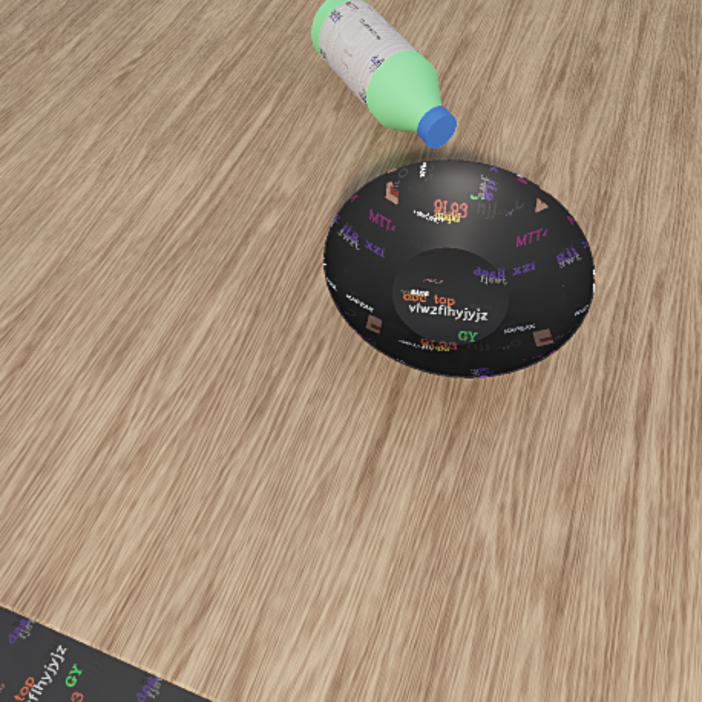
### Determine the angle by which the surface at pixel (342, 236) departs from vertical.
About 37 deg.

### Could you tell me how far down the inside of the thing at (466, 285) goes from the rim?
About 44 mm.

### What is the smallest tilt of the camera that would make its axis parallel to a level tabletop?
About 62 deg.

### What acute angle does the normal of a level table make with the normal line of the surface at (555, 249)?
About 46 deg.

